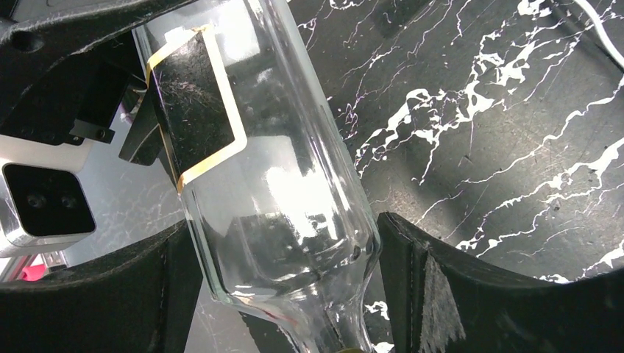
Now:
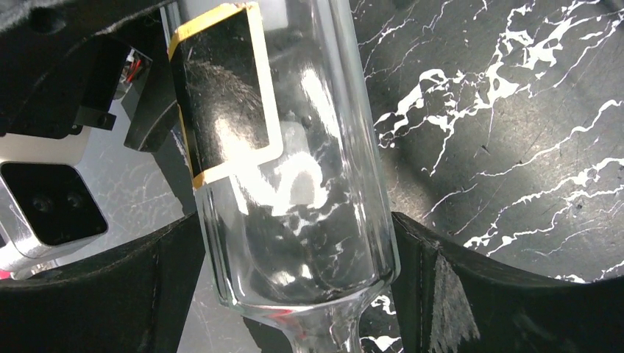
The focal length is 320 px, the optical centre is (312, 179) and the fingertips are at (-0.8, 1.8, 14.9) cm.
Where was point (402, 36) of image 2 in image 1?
[389, 61]
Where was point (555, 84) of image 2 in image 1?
[525, 99]
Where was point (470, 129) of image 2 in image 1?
[454, 141]
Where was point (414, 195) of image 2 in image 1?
[406, 203]
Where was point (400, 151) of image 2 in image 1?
[392, 163]
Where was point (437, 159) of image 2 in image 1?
[425, 169]
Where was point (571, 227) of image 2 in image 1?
[551, 228]
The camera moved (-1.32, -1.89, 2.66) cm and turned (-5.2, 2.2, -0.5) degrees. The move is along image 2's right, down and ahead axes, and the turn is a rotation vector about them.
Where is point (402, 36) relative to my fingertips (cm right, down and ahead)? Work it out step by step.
Match in image 1: (389, 61)
Lens distortion: small
With the camera's turn undone = (389, 61) rotated by (5.2, -2.2, 0.5) degrees = (380, 29)
Parallax in x = 380 - 402 = -22 px
Pixels from centre = 380 - 312 = 68 px
Depth = (focal length × move right - pixels from centre × move ahead) / parallax = (320 × (-1.32) - 68 × 2.66) / (-22) = (-422.4 - 180.88) / (-22) = -603.28 / (-22) = 27.4 cm
Right of the camera ≈ 7.7 cm
Down from the camera ≈ -12.4 cm
Offset = (right, down, depth) - fingertips = (7.7, -12.4, 27.4) - (-0.8, 1.8, 14.9) = (8.5, -14.2, 12.5) cm
Between the fingers? no
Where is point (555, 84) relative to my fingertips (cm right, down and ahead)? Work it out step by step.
Match in image 1: (525, 99)
Lens distortion: small
With the camera's turn undone = (525, 99) rotated by (5.2, -2.2, 0.5) degrees = (514, 72)
Parallax in x = 514 - 555 = -41 px
Pixels from centre = 514 - 312 = 202 px
Depth = (focal length × move right - pixels from centre × move ahead) / parallax = (320 × (-1.32) - 202 × 2.66) / (-41) = (-422.4 - 537.32) / (-41) = -959.72 / (-41) = 23.4 cm
Right of the camera ≈ 18.0 cm
Down from the camera ≈ -7.0 cm
Offset = (right, down, depth) - fingertips = (18.0, -7.0, 23.4) - (-0.8, 1.8, 14.9) = (18.8, -8.8, 8.5) cm
Between the fingers? no
